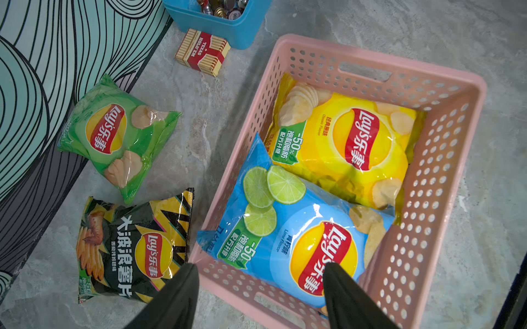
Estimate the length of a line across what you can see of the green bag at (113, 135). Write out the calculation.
True size ≈ 17.2 cm
Endpoints: (72, 112), (154, 158)
Size in pixels = √((154 − 72)² + (158 − 112)²) = 94 px
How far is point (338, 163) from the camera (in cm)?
24.0
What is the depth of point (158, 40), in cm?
43.8
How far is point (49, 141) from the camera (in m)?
0.358
